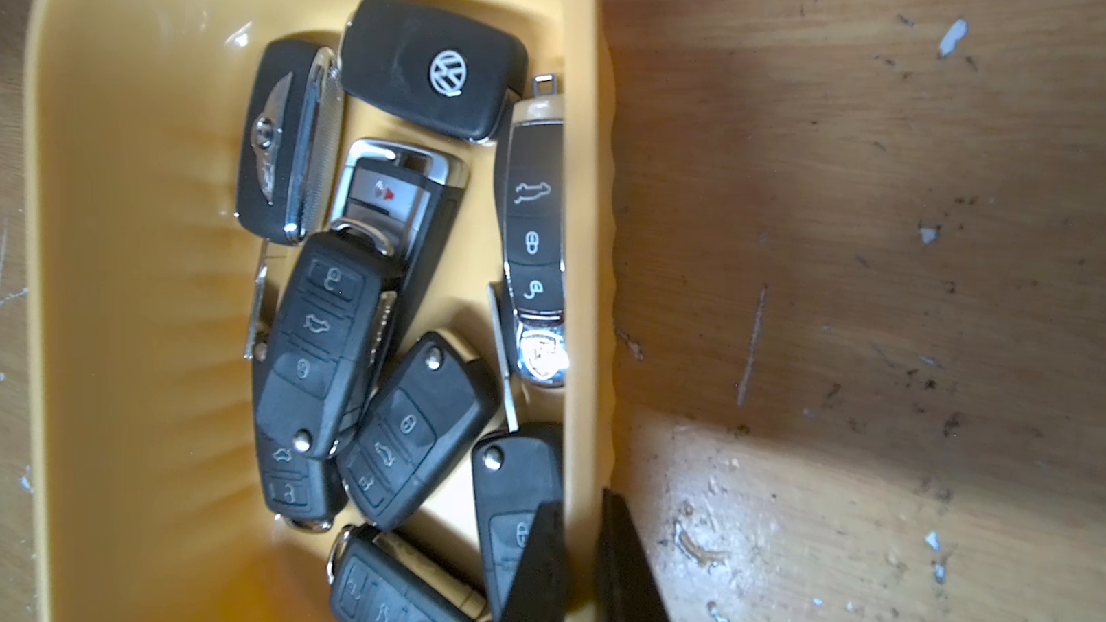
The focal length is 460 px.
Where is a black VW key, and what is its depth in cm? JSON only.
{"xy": [327, 340], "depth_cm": 13.8}
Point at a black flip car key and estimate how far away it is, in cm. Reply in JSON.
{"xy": [295, 106], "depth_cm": 15.0}
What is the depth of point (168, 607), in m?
0.144
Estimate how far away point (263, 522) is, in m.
0.168
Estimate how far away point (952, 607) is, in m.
0.115
